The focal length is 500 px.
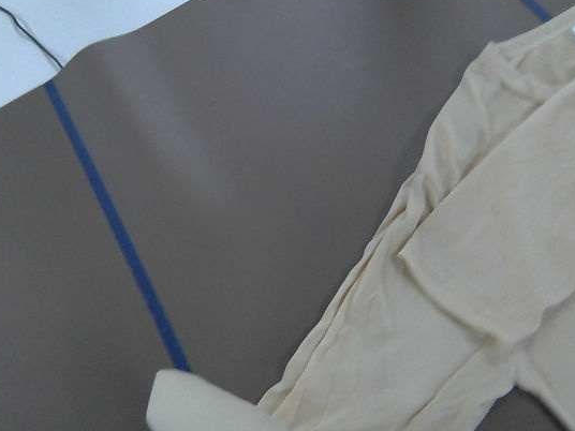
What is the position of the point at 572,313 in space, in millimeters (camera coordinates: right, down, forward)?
(194, 67, 341)

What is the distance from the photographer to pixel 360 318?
35.6 centimetres

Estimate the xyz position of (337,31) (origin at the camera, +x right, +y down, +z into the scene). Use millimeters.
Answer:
(45, -166, 456)

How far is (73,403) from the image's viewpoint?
357 millimetres

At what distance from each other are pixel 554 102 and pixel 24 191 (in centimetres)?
44.7

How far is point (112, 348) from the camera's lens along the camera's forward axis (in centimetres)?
36.9

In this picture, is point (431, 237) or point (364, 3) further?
point (364, 3)

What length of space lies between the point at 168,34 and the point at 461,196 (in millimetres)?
307

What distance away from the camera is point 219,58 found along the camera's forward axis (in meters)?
0.46

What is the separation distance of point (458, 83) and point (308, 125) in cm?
13.0

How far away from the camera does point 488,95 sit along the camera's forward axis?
41.3 centimetres

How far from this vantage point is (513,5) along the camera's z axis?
44.4 cm

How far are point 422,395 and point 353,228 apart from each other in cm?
12.7

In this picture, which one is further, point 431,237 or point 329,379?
point 431,237

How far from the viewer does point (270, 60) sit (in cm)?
45.3

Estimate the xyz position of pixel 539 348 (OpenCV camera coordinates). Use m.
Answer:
(0.169, 0.090, 0.336)

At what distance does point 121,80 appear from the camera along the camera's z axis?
0.46 m

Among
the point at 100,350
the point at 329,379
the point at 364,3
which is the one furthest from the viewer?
the point at 364,3

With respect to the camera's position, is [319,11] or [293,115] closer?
[293,115]

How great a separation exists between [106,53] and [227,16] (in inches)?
4.75

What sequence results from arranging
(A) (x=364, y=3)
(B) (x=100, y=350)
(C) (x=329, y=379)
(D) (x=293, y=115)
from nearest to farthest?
(C) (x=329, y=379) < (B) (x=100, y=350) < (D) (x=293, y=115) < (A) (x=364, y=3)

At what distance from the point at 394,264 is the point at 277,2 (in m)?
0.28

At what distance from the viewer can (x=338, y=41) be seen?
1.483 ft
